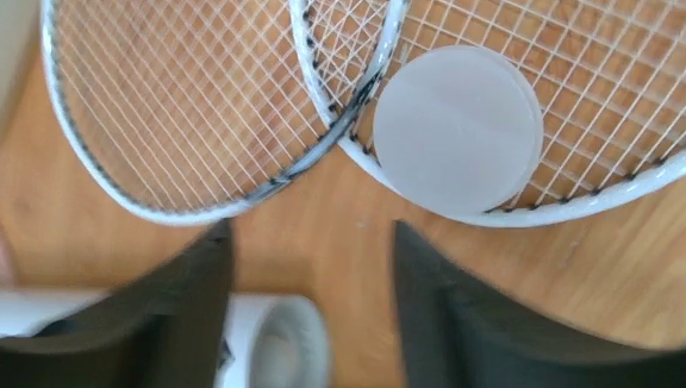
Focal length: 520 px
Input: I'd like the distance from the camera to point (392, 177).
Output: 21.0 cm.
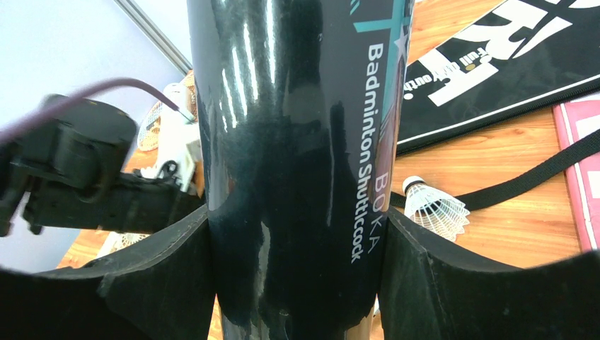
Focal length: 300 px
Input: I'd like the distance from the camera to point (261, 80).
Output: 7.4 cm.
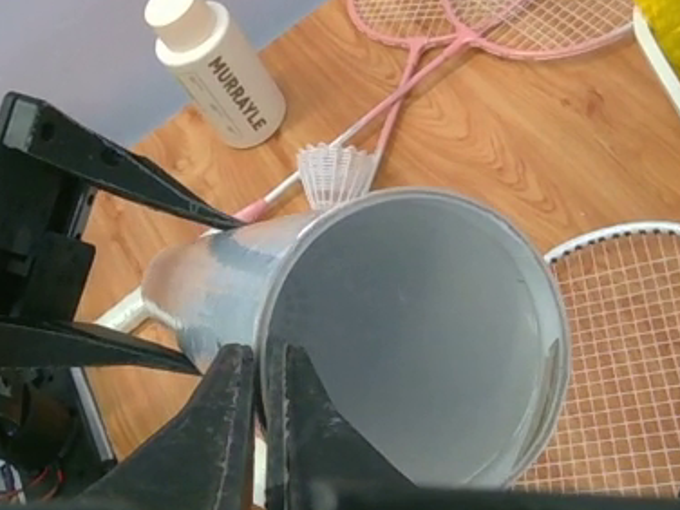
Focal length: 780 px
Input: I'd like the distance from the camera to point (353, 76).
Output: 71.8 cm.
